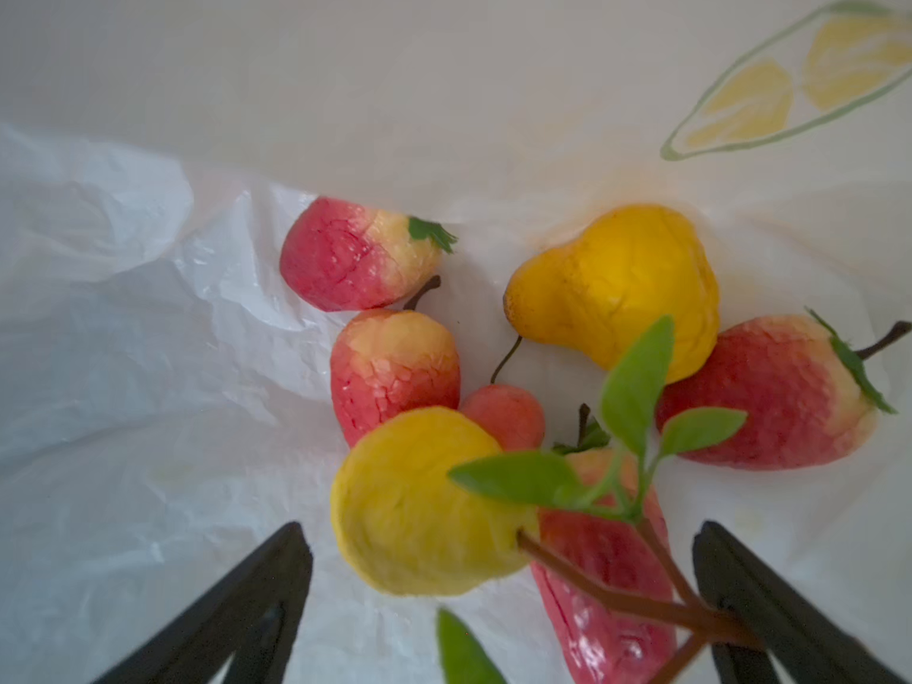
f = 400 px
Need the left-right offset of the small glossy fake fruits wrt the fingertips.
38 mm left
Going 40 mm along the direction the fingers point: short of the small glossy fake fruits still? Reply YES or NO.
YES
